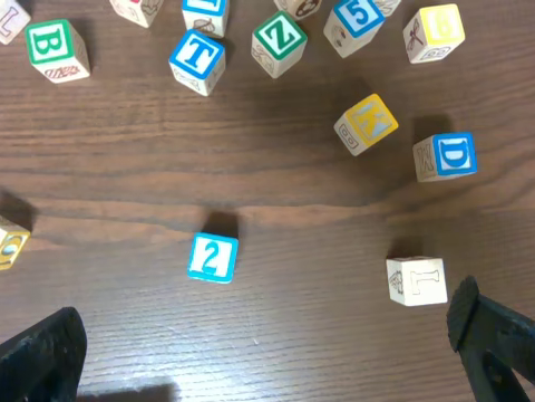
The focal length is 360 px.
The lateral move that lines the hand up with the yellow-faced cube near (366, 124) is 7.5 centimetres right.
Centering the tool tip on the yellow block near (439, 16) calls for a sideways translation of 13.5 centimetres right.
Going by the hand-eye camera, the hand must shift toward the yellow-faced cube near (366, 124) up.
